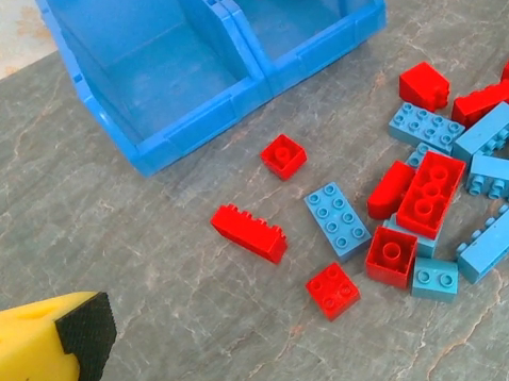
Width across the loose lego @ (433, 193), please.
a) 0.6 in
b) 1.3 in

b

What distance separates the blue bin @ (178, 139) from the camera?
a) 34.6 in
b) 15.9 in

b

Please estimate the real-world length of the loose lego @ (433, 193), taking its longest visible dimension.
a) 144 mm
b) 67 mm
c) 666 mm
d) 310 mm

b

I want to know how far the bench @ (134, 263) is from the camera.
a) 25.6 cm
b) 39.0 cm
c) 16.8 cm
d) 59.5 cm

b

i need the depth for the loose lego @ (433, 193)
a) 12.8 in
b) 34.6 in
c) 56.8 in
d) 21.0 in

a

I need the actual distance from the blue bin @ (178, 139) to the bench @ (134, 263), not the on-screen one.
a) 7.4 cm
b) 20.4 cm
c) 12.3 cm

c

